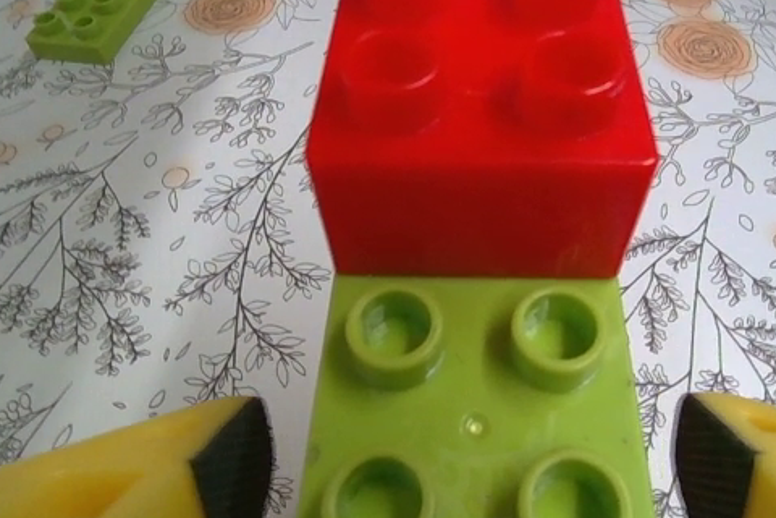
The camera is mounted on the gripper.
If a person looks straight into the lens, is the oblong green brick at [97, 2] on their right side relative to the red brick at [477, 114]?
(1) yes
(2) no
1
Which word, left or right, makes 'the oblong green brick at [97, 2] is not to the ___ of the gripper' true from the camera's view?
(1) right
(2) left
1
